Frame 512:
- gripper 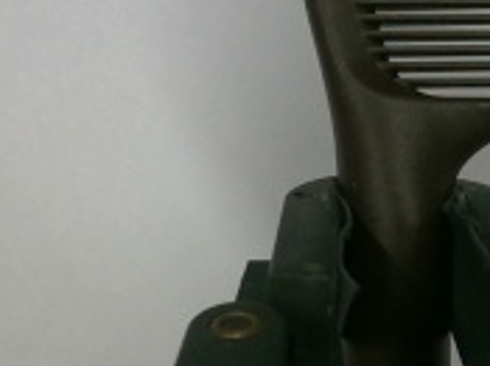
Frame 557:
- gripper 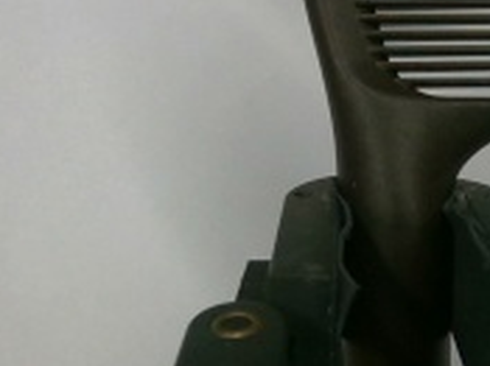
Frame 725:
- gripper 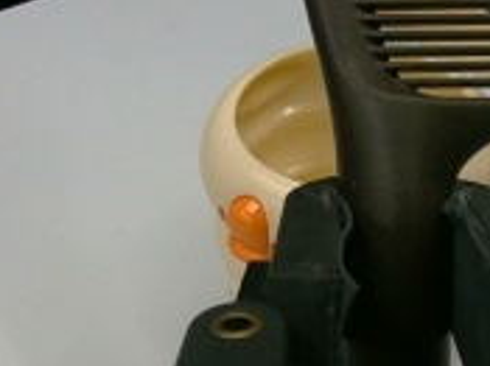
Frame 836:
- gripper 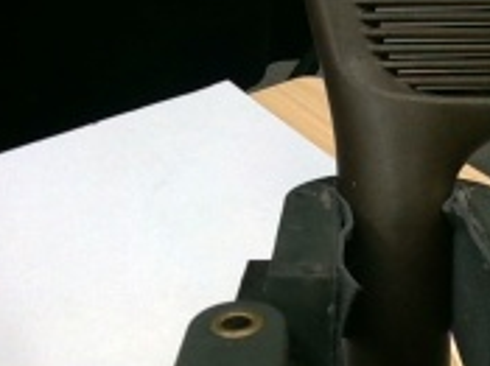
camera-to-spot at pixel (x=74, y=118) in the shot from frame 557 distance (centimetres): 21.0
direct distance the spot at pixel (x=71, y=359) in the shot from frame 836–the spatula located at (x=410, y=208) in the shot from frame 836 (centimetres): 26.8
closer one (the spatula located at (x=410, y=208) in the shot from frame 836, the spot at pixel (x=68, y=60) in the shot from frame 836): spatula located at (x=410, y=208) in the shot from frame 836
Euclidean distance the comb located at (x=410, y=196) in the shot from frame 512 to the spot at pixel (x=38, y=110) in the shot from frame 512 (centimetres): 12.8
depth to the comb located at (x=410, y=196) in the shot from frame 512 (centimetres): 8.5
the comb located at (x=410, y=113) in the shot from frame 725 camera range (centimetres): 9.1
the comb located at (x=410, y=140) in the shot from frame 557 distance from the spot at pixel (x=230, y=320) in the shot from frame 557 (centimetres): 3.4
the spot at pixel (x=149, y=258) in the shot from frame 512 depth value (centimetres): 16.6
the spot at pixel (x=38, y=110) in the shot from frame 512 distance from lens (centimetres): 18.2
